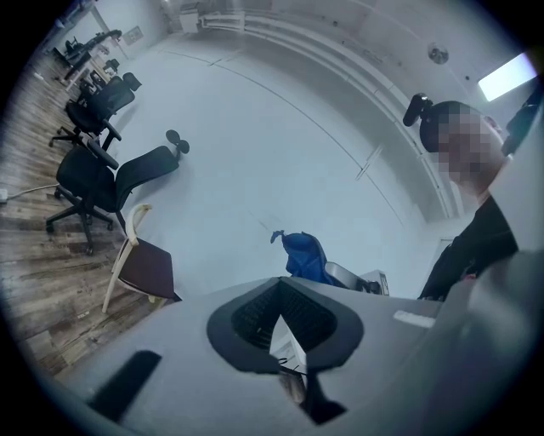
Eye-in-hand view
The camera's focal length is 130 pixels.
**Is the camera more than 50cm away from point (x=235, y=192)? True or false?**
true

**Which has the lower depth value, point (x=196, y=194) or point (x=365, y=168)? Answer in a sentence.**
Point (x=196, y=194) is closer.

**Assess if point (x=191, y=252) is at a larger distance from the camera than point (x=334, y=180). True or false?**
false

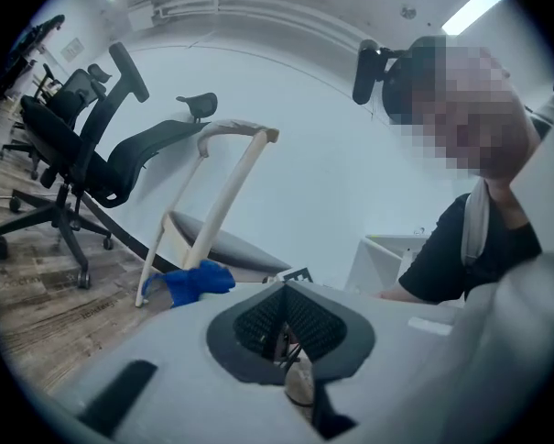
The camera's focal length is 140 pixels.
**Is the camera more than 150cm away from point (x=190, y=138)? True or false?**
false

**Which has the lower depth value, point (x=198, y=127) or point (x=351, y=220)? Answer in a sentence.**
Point (x=198, y=127) is closer.

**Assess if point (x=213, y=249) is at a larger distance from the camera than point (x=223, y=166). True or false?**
false

